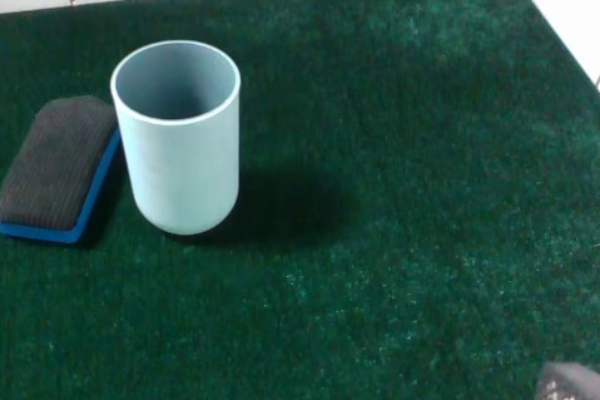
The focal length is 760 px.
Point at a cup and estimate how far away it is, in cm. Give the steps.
Pixel: (175, 89)
Opposite edges: (175, 40), (175, 233)
Apparent size = 233 - 40 = 193 px
Real size ~ 11.6 cm
Depth = focal length * real size / apparent size = 760 * 11.6 / 193 = 45.7 cm
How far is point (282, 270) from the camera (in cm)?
46.5
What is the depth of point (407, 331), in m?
0.437
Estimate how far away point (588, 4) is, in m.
0.594
